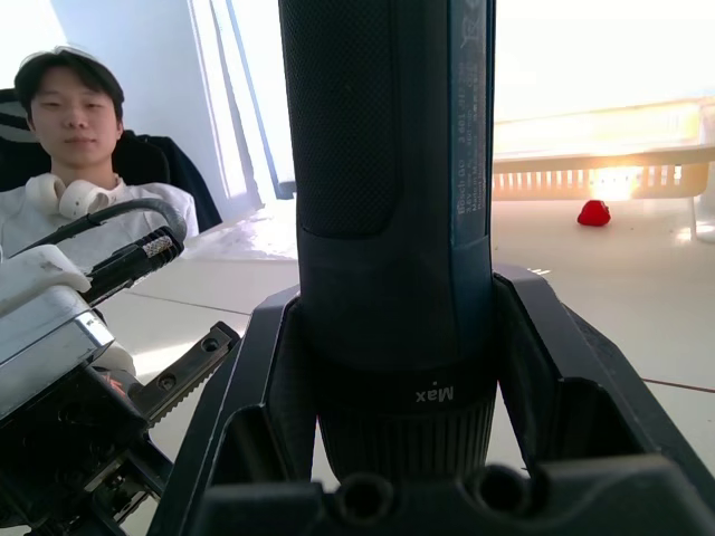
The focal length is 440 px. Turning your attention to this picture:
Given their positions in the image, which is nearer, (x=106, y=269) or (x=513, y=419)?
(x=513, y=419)

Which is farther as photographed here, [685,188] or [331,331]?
[685,188]

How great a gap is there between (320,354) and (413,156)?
3.9cm

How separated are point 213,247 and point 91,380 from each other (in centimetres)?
52.8

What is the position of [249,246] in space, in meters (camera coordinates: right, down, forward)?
(-0.157, -0.032, 0.640)

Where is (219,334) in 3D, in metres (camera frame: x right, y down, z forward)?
(-0.047, 0.023, 0.150)

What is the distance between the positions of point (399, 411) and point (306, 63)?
0.194ft

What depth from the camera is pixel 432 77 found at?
61 millimetres

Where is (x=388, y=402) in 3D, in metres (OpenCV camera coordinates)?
(0.005, 0.024, 0.077)

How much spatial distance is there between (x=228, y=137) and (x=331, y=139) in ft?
3.382

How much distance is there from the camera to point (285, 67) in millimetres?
70

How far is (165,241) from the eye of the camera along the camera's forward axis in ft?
0.573

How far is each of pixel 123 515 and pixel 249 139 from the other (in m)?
0.942

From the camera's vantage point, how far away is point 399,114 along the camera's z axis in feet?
0.205

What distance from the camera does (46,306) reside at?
0.110 metres

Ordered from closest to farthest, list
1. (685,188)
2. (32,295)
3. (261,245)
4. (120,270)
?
1. (32,295)
2. (120,270)
3. (685,188)
4. (261,245)

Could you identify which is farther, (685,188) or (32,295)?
(685,188)

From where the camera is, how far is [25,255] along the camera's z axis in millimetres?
118

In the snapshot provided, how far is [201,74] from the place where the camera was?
962mm

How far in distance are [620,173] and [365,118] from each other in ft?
1.489

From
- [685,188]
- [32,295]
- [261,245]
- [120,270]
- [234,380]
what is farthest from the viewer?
[261,245]

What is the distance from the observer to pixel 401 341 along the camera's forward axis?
73 mm

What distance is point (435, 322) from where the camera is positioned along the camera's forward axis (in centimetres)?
7.2
